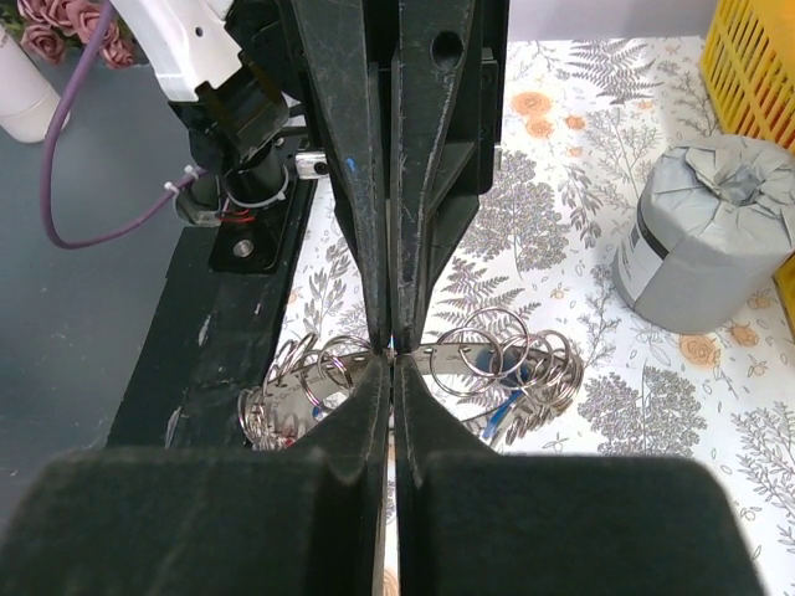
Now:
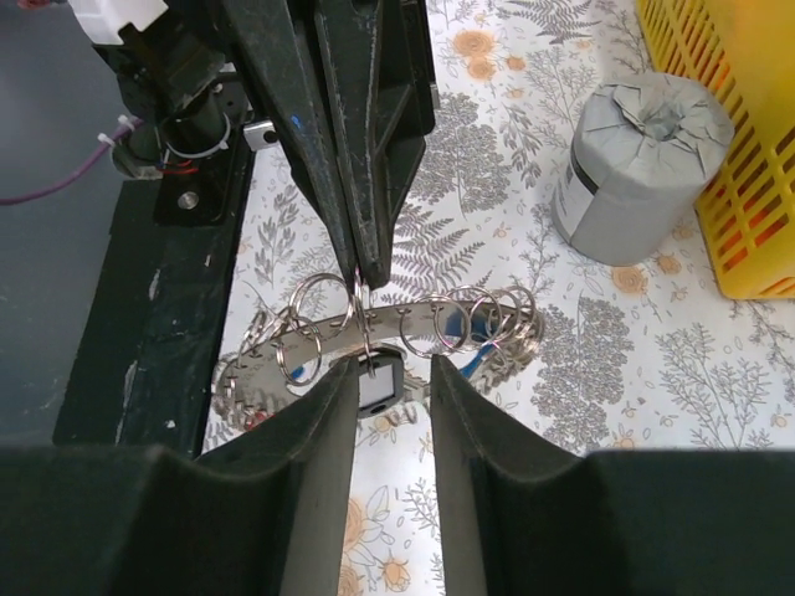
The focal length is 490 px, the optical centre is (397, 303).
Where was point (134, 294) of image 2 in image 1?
[184, 339]
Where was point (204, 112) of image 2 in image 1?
[265, 164]
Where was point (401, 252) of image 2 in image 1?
[453, 310]
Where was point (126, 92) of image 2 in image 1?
[195, 145]
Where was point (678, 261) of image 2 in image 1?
[755, 332]
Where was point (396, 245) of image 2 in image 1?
[448, 302]
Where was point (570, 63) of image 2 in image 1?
[632, 124]
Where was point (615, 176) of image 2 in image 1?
[688, 241]
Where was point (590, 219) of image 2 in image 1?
[657, 284]
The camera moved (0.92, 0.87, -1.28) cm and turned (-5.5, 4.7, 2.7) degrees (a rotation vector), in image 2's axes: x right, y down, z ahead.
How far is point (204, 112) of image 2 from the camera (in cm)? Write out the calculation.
In image 1: (265, 164)
Lens distortion: small
With the camera's turn undone = (265, 164) rotated by (5.5, -4.7, -2.7) degrees = (208, 115)
Shift in x = 208 - 204 = 4 px, too small to triangulate
Depth by eye ≈ 45.0 cm
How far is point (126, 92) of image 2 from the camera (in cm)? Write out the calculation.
In image 1: (195, 145)
Lens distortion: small
With the camera's turn undone = (195, 145) rotated by (5.5, -4.7, -2.7) degrees = (129, 95)
Shift in x = 129 - 126 = 3 px, too small to triangulate
Depth by eye ≈ 40.1 cm
